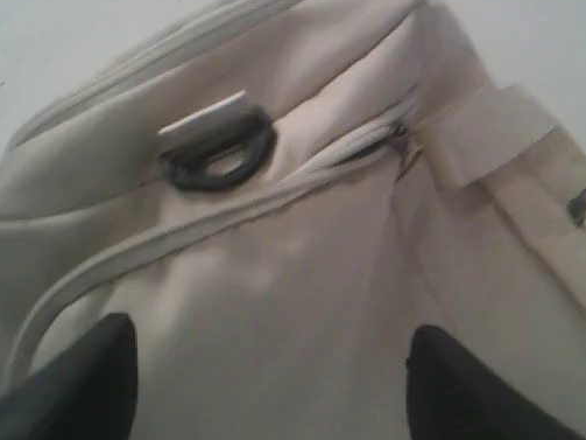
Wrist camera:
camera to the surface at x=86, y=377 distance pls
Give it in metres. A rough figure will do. 0.09m
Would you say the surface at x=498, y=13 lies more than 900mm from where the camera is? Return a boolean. false
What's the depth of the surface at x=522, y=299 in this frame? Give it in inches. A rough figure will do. 14in
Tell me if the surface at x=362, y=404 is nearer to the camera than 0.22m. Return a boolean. false
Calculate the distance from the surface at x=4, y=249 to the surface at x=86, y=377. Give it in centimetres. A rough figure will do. 14cm
